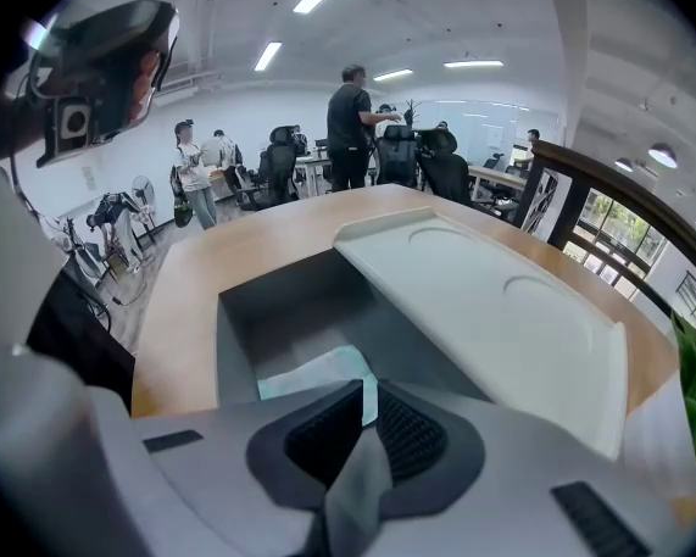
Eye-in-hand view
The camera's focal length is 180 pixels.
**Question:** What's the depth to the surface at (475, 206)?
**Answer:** About 139.3 centimetres.

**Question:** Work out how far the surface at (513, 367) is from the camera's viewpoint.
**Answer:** About 7.0 centimetres.

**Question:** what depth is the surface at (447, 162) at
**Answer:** About 87.0 centimetres.

